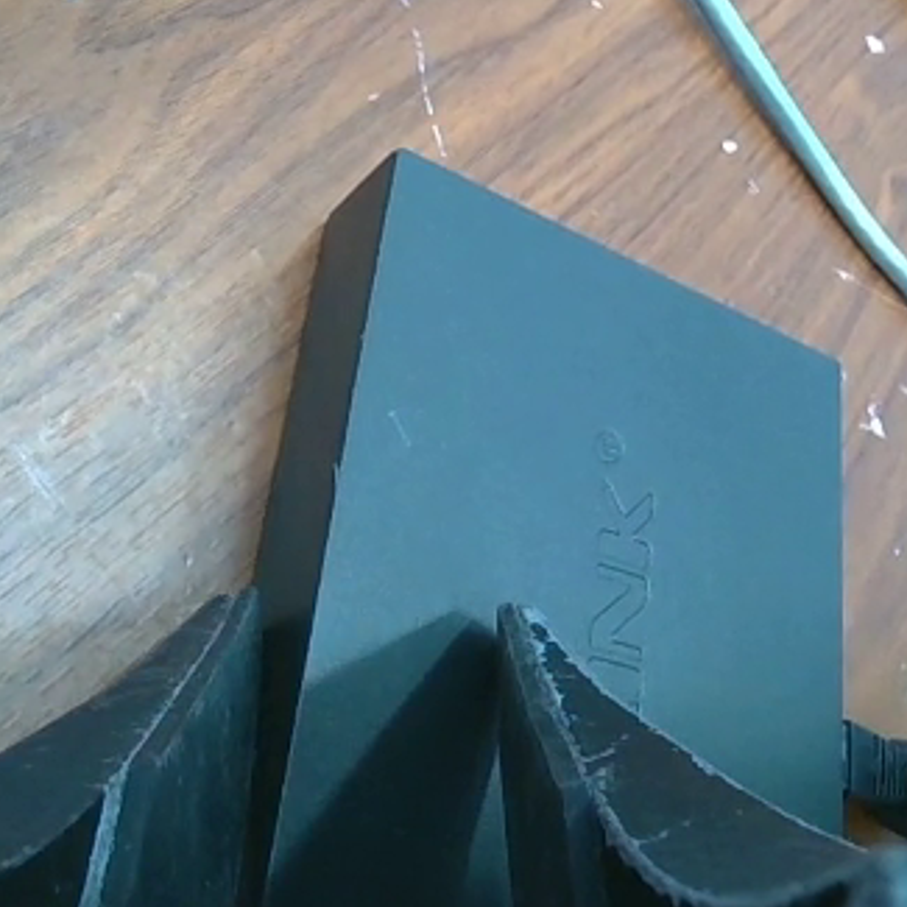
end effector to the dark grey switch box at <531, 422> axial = 30 mm
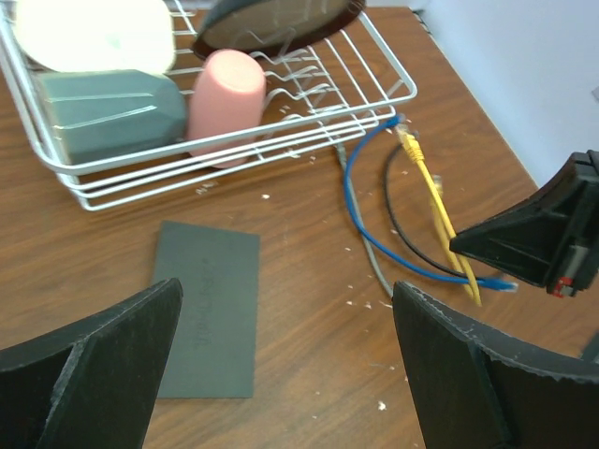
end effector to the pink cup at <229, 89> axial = 225 mm
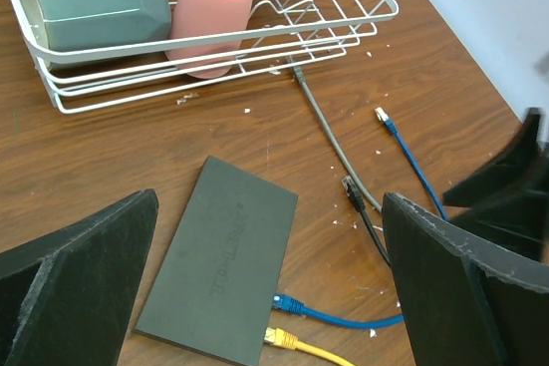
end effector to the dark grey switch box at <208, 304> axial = 24 mm
